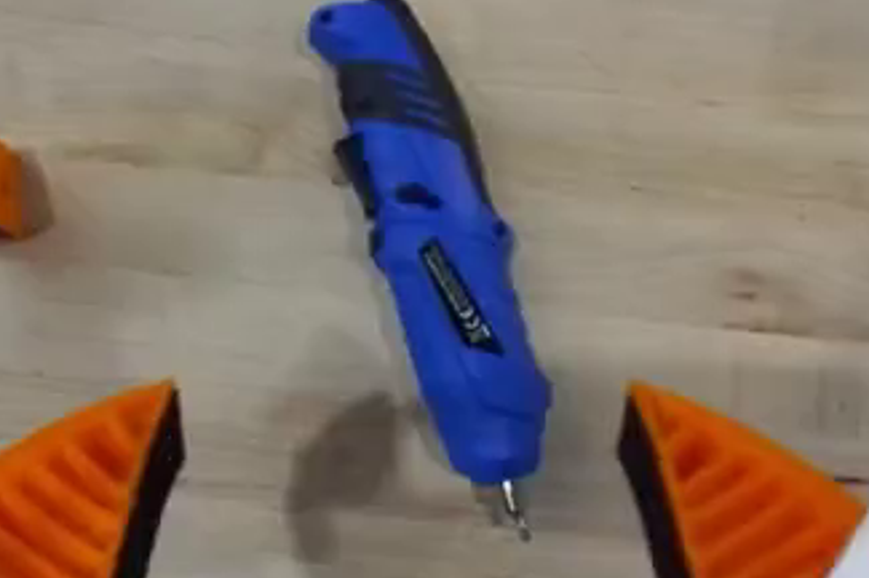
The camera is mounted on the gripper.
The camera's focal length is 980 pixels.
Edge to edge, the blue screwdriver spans 5.3 centimeters.
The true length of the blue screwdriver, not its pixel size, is 19.9 centimeters.
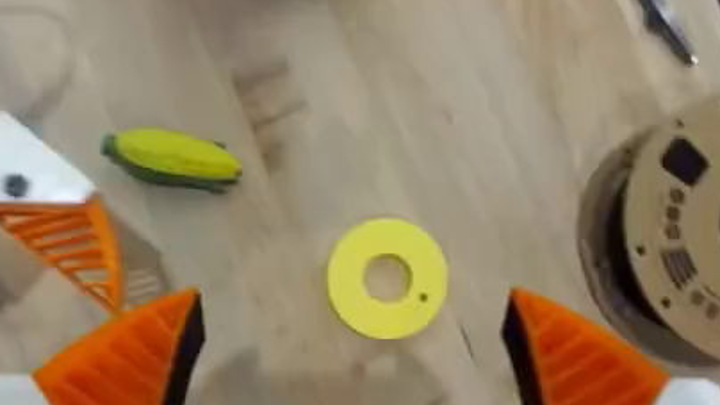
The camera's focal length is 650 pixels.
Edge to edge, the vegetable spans 3.5 centimeters.
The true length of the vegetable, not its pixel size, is 9.5 centimeters.
